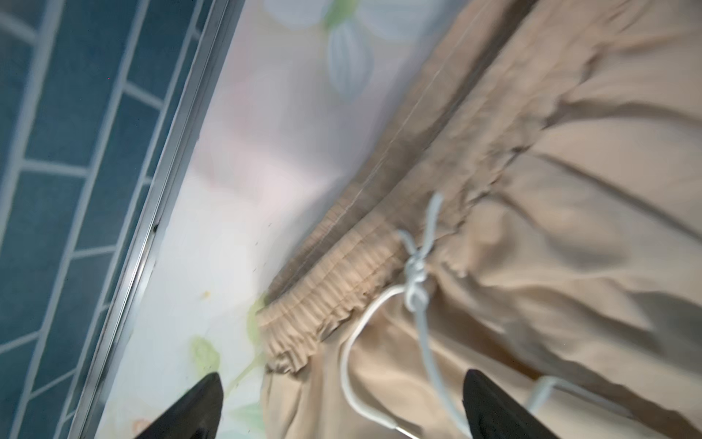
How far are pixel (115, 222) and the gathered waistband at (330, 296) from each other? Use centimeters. about 19.7 centimeters
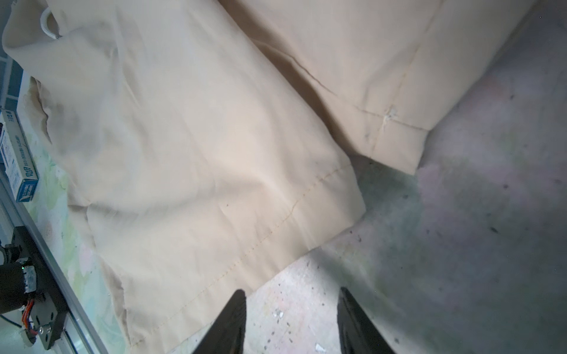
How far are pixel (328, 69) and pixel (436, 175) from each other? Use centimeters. about 7.5 centimeters
